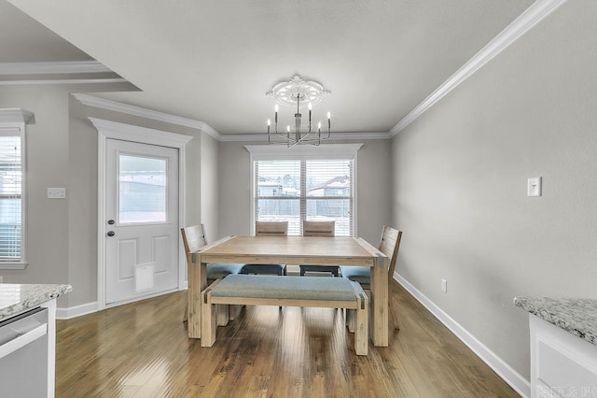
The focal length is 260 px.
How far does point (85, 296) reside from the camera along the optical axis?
2.76m

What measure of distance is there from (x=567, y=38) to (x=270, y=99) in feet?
7.56

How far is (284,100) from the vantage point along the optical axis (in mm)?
2648

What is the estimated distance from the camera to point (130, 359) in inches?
77.3

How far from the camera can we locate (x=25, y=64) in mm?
2578

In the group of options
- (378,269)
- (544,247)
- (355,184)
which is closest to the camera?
(544,247)

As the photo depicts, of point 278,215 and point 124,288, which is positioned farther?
point 278,215

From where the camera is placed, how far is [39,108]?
263cm

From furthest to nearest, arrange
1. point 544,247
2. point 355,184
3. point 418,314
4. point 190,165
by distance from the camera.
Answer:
point 355,184 > point 190,165 > point 418,314 > point 544,247

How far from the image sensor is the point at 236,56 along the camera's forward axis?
2.00 m

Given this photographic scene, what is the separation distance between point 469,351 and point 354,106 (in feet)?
8.67

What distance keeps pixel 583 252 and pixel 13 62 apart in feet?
15.4

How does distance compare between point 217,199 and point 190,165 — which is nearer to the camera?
point 190,165

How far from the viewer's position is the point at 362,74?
2.28 meters

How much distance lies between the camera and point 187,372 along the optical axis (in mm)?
1797

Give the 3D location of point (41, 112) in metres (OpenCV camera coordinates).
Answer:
(-2.64, -0.89, 2.64)

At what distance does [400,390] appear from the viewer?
163 centimetres

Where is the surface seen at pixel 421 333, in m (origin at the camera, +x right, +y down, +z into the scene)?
(1.12, 1.22, 2.34)

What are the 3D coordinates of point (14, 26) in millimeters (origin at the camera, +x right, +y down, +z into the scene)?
(-2243, -1359, 2025)

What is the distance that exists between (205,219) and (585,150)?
3.91 metres

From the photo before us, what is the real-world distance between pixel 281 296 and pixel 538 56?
230 centimetres

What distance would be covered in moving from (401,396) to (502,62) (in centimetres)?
229

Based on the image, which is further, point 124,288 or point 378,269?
point 124,288
